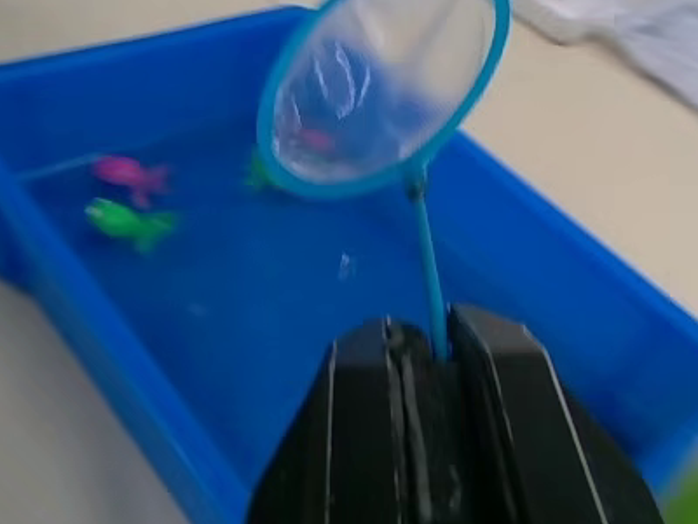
1. Need depth of the spot at pixel (534,351) from the camera. (in cm)
The spot at pixel (534,351) lies at roughly 7.2 cm from the camera.
2. Need depth of the spot at pixel (498,332) from the camera. (in cm)
The spot at pixel (498,332) lies at roughly 7.7 cm from the camera.
3. Need depth of the spot at pixel (297,116) from the camera. (in cm)
The spot at pixel (297,116) lies at roughly 19.0 cm from the camera.
4. Need depth of the spot at pixel (674,137) from the camera. (in cm)
The spot at pixel (674,137) lies at roughly 53.2 cm from the camera.
5. Need depth of the spot at pixel (557,39) from the camera. (in cm)
The spot at pixel (557,39) lies at roughly 62.4 cm from the camera.
6. Need depth of the spot at pixel (620,75) from the camera. (in cm)
The spot at pixel (620,75) lies at roughly 59.0 cm from the camera.
